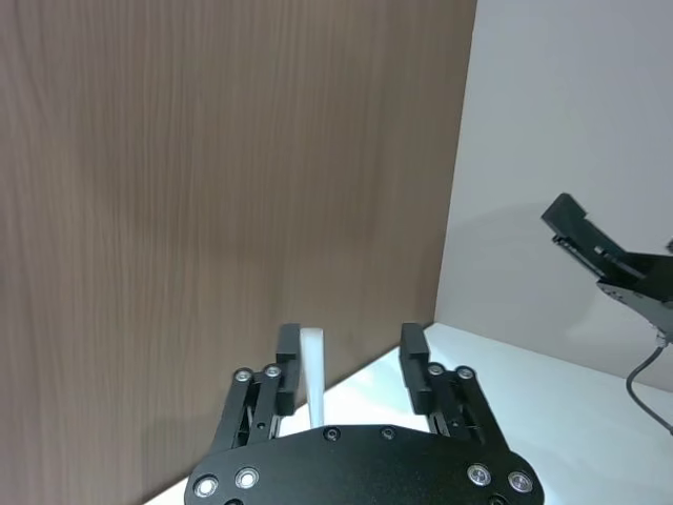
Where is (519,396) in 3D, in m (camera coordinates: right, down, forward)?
(0.278, 0.214, 0.620)

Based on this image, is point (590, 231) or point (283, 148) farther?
point (283, 148)

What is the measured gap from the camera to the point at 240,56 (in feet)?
1.084

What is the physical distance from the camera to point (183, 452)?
0.371 metres

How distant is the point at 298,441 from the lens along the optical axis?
0.130 m

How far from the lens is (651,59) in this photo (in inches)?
23.28

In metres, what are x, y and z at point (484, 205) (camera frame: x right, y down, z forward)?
(0.272, -0.089, 0.755)

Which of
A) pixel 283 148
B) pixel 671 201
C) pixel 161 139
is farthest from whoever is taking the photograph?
pixel 671 201

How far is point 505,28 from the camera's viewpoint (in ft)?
2.248

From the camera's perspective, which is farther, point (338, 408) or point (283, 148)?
point (338, 408)

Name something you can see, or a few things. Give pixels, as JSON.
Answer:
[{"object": "straw", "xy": [312, 368]}]

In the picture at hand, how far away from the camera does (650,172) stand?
62.1 cm

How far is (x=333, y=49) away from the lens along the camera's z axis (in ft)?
1.381

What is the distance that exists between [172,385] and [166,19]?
27.7 cm

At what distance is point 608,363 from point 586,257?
1.888 ft

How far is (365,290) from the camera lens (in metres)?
0.584

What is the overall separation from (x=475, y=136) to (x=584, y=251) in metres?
0.536

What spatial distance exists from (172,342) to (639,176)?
27.33 inches
